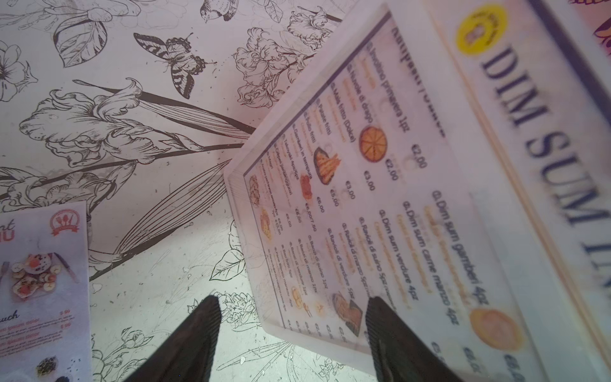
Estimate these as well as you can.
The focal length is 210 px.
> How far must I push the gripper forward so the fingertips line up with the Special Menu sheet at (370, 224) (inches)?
1.0 in.
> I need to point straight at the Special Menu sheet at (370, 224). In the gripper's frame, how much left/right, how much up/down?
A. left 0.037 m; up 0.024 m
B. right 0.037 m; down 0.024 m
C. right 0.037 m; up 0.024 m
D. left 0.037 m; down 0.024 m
C. right 0.037 m; up 0.024 m
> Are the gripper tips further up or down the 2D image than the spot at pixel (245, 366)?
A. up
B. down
A. up
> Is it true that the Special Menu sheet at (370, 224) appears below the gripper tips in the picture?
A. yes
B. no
B. no
